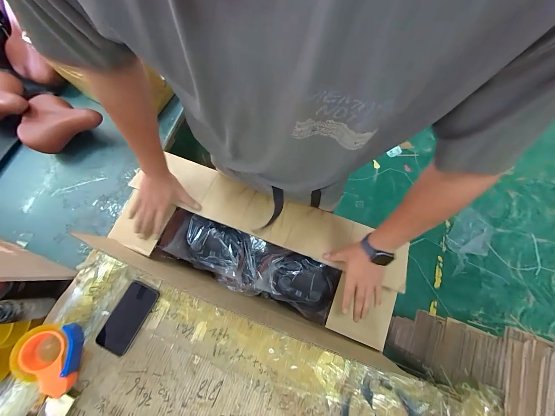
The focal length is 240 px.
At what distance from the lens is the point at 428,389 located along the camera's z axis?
553 millimetres

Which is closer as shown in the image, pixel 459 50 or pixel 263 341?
pixel 459 50

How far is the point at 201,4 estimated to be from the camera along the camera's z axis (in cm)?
16.5

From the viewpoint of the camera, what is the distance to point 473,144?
276 millimetres

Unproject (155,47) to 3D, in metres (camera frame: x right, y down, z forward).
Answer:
(-0.112, -0.147, 0.220)

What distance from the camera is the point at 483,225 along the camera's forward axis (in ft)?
4.727

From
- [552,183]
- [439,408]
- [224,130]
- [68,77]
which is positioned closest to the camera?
[224,130]

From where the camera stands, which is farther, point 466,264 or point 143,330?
point 466,264

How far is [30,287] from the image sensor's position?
2.021ft

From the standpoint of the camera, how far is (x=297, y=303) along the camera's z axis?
0.679 metres

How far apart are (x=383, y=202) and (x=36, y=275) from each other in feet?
4.988

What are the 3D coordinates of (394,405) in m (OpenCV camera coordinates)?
(0.271, 0.459, 0.556)

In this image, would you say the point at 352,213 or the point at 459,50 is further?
the point at 352,213

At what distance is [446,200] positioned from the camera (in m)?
0.387

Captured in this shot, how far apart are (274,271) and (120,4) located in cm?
63.5

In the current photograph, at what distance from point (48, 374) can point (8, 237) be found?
0.477m

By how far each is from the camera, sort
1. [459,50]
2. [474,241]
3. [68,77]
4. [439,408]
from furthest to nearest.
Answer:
1. [474,241]
2. [68,77]
3. [439,408]
4. [459,50]

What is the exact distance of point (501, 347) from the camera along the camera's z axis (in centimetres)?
61.5

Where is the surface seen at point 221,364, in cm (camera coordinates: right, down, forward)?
(-13.7, 38.2, 58.4)

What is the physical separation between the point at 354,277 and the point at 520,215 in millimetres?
1559

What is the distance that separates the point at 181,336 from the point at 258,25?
2.185ft

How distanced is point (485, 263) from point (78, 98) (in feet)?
6.812

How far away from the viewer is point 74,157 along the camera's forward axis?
799mm
